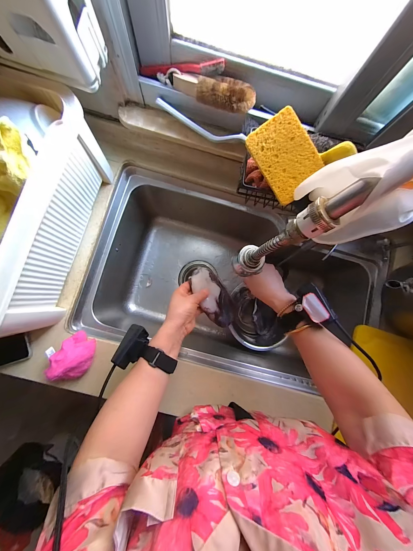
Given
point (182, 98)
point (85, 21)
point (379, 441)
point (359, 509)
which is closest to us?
point (359, 509)

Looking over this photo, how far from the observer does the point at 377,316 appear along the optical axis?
1.752 feet

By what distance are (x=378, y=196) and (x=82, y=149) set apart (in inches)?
17.14

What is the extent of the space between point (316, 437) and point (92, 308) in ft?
1.621

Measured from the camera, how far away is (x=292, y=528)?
16.3cm

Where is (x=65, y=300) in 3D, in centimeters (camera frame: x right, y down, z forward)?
(-30.8, 5.4, 45.2)

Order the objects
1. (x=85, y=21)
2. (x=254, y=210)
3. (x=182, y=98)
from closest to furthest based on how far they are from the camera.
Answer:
(x=85, y=21), (x=182, y=98), (x=254, y=210)

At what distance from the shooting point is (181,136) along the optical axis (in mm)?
433

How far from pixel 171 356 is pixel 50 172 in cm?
34.6

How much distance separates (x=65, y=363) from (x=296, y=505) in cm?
41.0

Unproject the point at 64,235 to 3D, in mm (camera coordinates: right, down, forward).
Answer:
(-266, -75, 384)

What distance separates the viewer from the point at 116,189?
506 mm

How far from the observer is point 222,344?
0.685 metres

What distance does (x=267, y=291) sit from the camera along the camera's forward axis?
1.294 feet

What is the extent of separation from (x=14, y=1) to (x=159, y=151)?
0.968 feet

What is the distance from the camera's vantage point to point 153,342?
34.3 centimetres

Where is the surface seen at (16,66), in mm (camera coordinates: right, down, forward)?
(-285, -313, 308)

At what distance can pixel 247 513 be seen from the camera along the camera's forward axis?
0.178m

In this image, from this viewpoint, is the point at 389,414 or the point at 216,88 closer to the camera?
the point at 389,414

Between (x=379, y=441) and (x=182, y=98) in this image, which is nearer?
(x=379, y=441)

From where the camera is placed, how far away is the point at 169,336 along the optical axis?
352 mm

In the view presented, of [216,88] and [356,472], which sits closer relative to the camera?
[356,472]

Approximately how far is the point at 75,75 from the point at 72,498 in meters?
0.535
